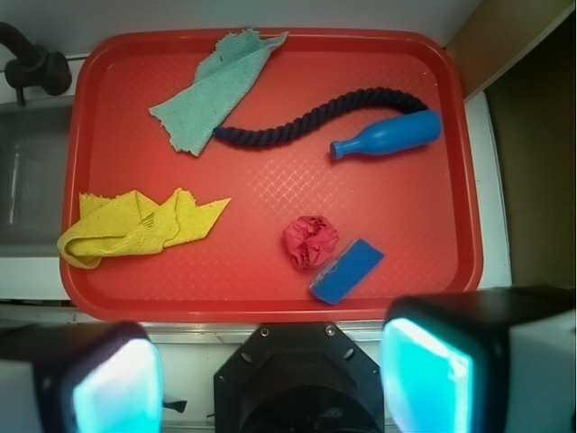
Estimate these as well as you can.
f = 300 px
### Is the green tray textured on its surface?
The tray is red, and textured.

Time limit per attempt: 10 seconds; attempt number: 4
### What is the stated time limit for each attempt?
The stated time limit for each attempt is 10 seconds.

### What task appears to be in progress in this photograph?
Possibly picking up or sorting objects.

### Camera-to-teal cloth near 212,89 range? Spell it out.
thirty centimetres

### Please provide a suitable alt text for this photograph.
A gripper is positioned near a tray holding an assortment of small, colourful objects.

